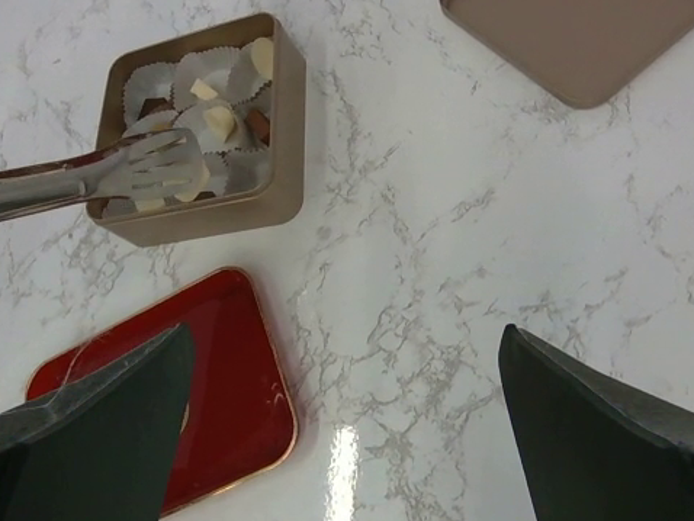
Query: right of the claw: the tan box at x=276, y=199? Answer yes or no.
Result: No
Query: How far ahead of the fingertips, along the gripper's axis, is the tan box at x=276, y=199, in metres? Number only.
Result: 0.257
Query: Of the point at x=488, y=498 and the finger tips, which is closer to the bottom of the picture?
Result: The point at x=488, y=498
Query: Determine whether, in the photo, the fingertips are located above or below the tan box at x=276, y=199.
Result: Below
